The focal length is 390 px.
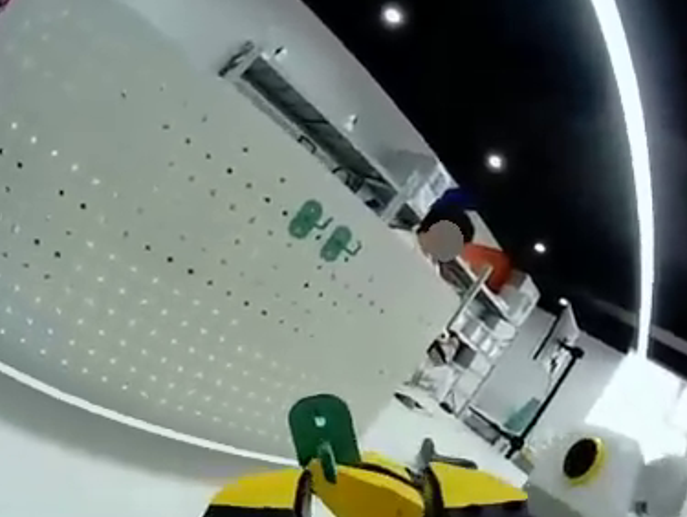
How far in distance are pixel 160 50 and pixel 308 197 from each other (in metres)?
0.218

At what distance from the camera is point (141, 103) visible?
11.49 inches

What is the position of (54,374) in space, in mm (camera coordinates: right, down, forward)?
(-311, 116, 314)

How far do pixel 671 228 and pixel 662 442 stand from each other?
3.193 m

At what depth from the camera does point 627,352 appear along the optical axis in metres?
4.380

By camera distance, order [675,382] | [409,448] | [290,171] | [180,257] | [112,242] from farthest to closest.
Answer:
1. [675,382]
2. [409,448]
3. [290,171]
4. [180,257]
5. [112,242]

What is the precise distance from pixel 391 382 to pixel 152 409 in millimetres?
364

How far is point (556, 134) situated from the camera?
8.893 ft

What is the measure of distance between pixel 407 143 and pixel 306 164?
11.029 feet

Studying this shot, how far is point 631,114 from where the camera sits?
147.8 cm

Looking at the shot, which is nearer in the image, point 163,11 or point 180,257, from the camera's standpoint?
point 180,257

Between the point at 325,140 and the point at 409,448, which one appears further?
the point at 325,140

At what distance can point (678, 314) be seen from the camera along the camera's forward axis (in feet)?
10.403

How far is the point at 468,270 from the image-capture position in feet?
12.261

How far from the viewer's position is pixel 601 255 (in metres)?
3.654

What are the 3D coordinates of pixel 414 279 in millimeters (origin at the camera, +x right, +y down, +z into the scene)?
(101, 29, 540)

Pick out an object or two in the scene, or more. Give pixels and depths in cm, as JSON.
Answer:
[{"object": "white perforated mounting plate", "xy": [114, 261], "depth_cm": 32.4}]

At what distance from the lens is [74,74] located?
0.247m
